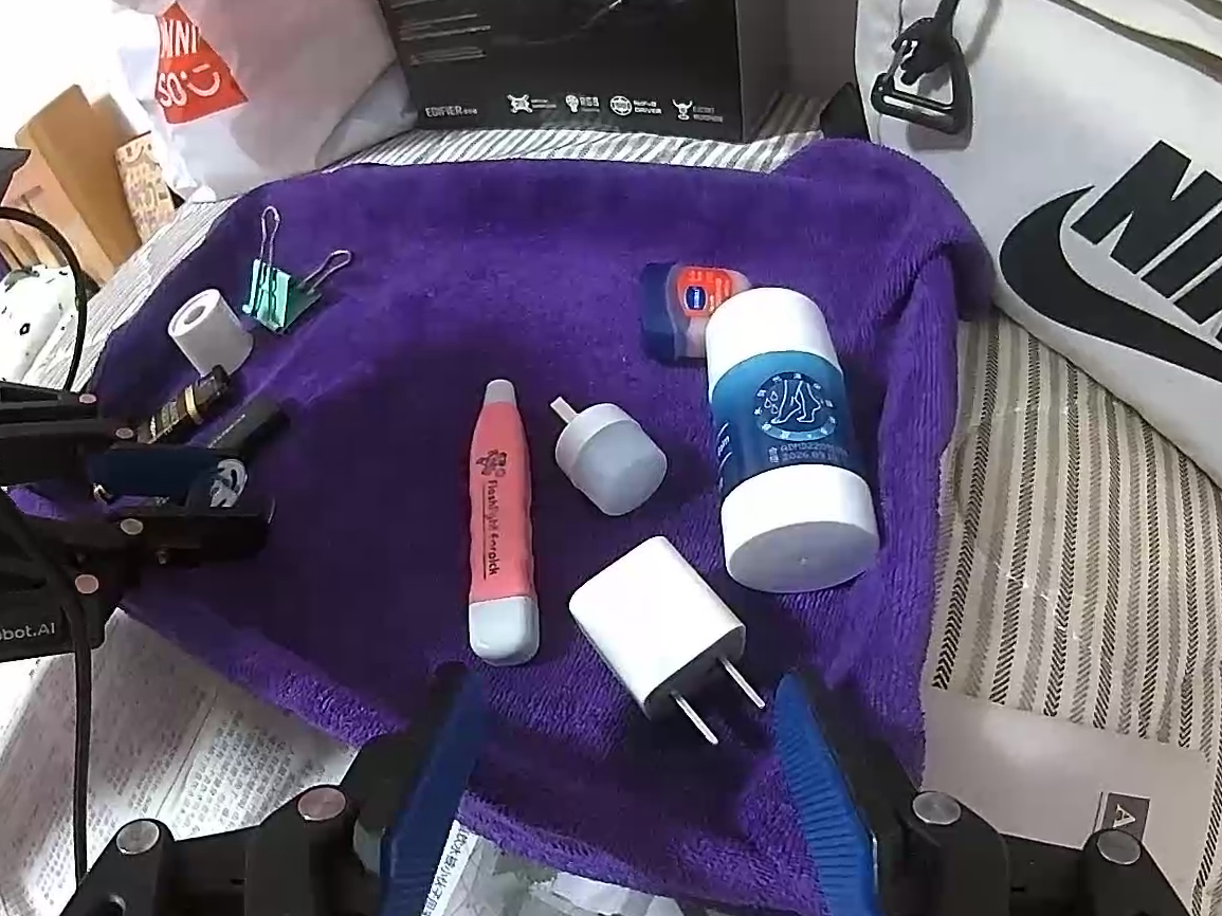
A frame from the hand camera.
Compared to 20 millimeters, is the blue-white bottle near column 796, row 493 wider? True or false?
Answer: true
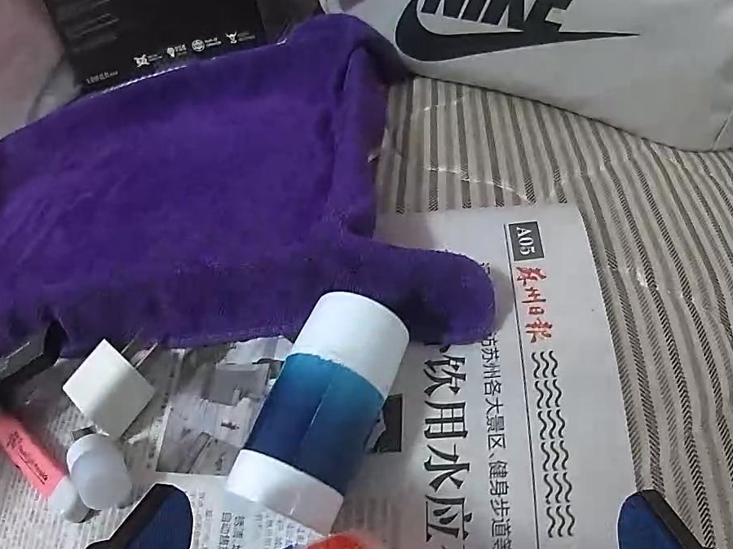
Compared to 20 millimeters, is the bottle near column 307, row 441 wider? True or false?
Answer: true
